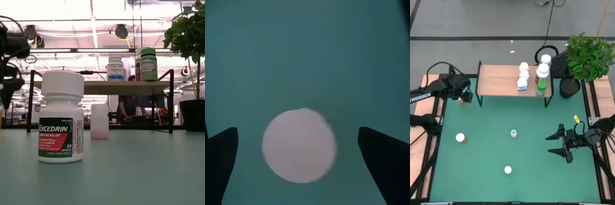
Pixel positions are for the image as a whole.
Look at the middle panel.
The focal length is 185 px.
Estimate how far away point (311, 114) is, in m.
0.107
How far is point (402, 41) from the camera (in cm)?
16.0
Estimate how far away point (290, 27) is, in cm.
17.3
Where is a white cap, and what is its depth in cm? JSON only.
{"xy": [299, 144], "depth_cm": 10.6}
